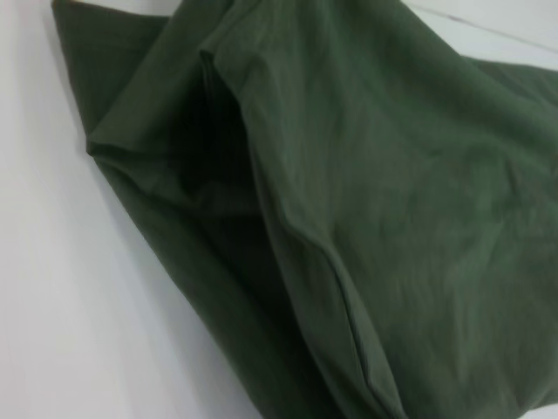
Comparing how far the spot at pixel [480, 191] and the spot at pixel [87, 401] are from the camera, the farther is the spot at pixel [480, 191].
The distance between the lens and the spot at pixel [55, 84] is 222 mm.
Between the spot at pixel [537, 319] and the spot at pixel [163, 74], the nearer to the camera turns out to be the spot at pixel [163, 74].
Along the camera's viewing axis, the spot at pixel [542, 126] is 389 mm out.
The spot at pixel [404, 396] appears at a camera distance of 255 mm.
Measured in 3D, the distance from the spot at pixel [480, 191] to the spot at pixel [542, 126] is 90 mm.
